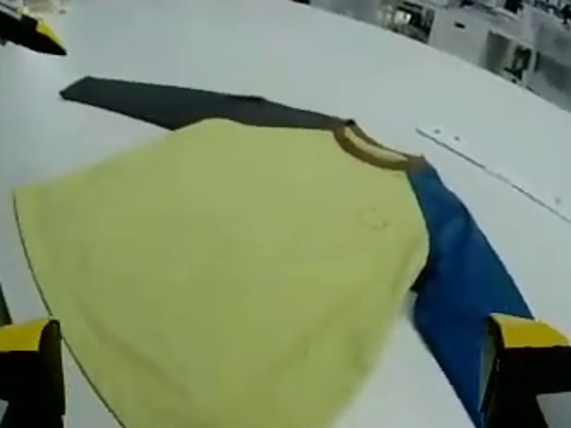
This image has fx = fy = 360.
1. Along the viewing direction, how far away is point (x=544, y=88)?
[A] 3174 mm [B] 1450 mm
B
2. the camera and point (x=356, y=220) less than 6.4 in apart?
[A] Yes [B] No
B
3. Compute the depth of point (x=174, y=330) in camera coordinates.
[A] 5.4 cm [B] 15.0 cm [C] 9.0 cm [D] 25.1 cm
D
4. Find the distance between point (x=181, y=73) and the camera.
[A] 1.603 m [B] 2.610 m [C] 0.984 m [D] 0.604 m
D
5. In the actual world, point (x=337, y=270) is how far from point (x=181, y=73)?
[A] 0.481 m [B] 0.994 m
A
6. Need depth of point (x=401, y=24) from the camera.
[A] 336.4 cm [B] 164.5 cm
A
